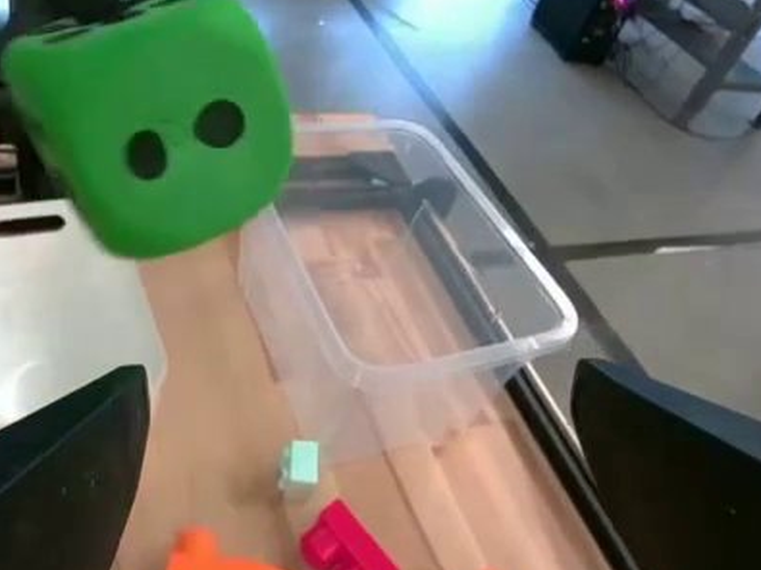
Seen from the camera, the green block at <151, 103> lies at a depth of 19.9cm.
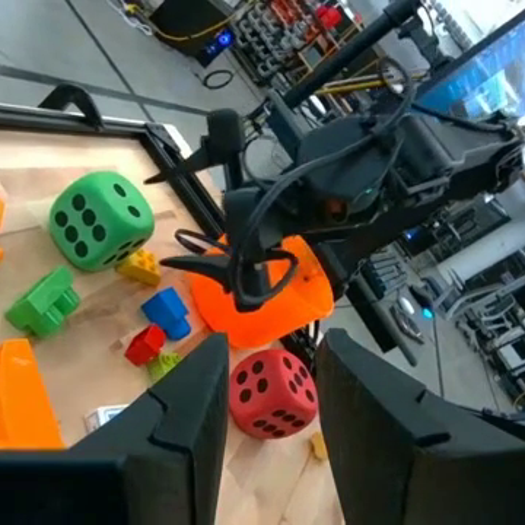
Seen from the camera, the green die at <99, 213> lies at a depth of 46.8cm.
